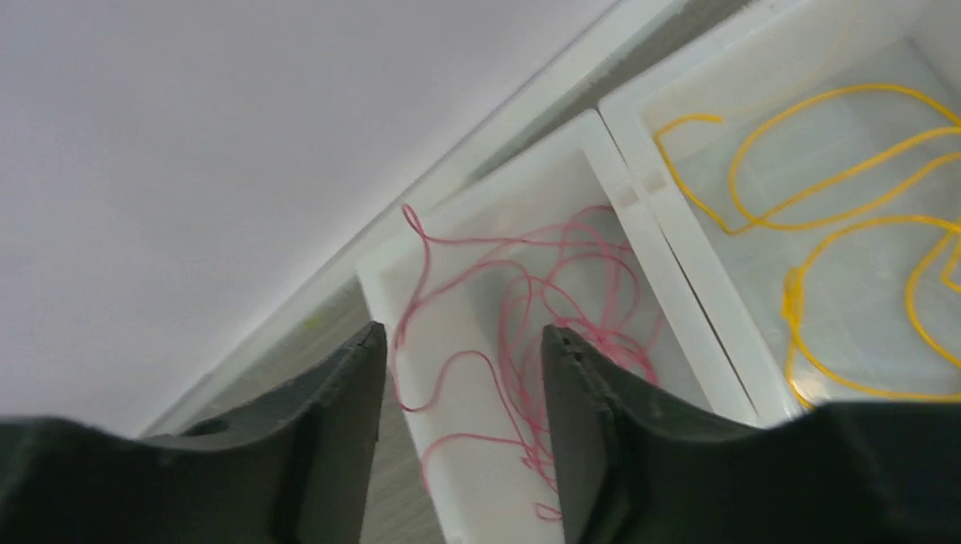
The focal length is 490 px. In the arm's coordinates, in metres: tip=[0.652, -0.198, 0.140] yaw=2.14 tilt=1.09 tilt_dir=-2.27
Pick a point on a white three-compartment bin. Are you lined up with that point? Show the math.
White three-compartment bin: at (569, 175)
Going straight down, the gripper lands at: (581, 336)
Offset right in the picture: about 0.018 m (measured parallel to the ground, though from here the point appears left of the landing spot)
Offset up in the picture: about 0.061 m
Picture right, in the arm's axes = (cos(yaw), sin(yaw)) = (cos(2.14), sin(2.14)) = (-0.539, 0.842)
Picture up, in the arm's axes = (-sin(yaw), cos(yaw)) = (-0.842, -0.539)
Move = offset right * picture right + offset up * picture up = 0.018 * (-0.539, 0.842) + 0.061 * (-0.842, -0.539) = (-0.061, -0.018) m
Target = tip + move = (0.652, -0.198) + (-0.061, -0.018) = (0.591, -0.216) m
Distance to move = sqrt((-0.061)^2 + (-0.018)^2) = 0.064 m
Lined up (within 0.02 m)? 0.064 >= 0.02, so no
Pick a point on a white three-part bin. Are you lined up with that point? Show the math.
White three-part bin: at (796, 50)
Going straight down, the gripper lands at: (581, 336)
Offset right in the picture: about 0.094 m
Offset up in the picture: about 0.094 m
Picture right, in the arm's axes = (cos(yaw), sin(yaw)) = (cos(2.14), sin(2.14)) = (-0.539, 0.842)
Picture up, in the arm's axes = (-sin(yaw), cos(yaw)) = (-0.842, -0.539)
Move = offset right * picture right + offset up * picture up = 0.094 * (-0.539, 0.842) + 0.094 * (-0.842, -0.539) = (-0.130, 0.028) m
Target = tip + move = (0.652, -0.198) + (-0.130, 0.028) = (0.522, -0.170) m
Distance to move = sqrt((-0.130)^2 + 0.028^2) = 0.133 m
Lined up (within 0.02 m)? 0.133 >= 0.02, so no
